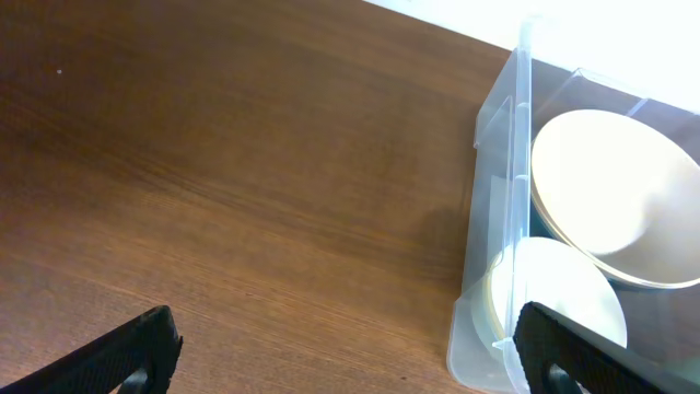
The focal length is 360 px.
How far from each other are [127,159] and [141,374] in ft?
1.160

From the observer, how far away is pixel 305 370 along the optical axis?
303 mm

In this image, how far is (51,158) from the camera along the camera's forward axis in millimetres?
356

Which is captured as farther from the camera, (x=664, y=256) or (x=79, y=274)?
(x=664, y=256)

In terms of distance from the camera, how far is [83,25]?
1.468 feet

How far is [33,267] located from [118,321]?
9.1cm

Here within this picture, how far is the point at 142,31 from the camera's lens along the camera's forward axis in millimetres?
461

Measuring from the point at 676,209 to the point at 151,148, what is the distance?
0.579 metres

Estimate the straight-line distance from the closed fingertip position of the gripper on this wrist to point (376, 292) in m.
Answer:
0.259

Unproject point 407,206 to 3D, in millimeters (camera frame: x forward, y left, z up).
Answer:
(399, -64, -9)

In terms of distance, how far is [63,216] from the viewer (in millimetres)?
331

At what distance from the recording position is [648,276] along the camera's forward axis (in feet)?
1.107

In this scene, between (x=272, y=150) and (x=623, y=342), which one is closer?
(x=623, y=342)

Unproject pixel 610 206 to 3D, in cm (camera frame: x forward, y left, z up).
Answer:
(41.3, -30.6, -0.9)

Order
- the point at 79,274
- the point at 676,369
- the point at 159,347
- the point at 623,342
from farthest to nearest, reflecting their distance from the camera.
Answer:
the point at 676,369 > the point at 79,274 > the point at 623,342 > the point at 159,347

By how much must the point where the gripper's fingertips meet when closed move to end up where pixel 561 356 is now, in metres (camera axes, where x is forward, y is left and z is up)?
(-0.018, -0.047, -0.001)

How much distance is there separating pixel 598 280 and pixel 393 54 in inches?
15.22

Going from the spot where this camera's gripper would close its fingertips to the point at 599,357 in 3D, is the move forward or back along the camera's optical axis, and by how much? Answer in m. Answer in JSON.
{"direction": "back", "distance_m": 0.030}

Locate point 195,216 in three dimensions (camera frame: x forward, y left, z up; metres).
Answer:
(0.353, 0.155, -0.018)

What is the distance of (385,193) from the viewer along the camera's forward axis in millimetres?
403

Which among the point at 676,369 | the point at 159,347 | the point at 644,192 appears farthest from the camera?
the point at 644,192

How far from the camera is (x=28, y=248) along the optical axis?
0.312m

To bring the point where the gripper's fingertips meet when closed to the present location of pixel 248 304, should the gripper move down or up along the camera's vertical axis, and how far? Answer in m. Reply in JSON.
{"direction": "down", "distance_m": 0.063}

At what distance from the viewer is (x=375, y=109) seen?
1.513ft

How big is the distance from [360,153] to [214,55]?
0.234m

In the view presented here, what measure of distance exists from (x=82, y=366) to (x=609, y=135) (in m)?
0.502
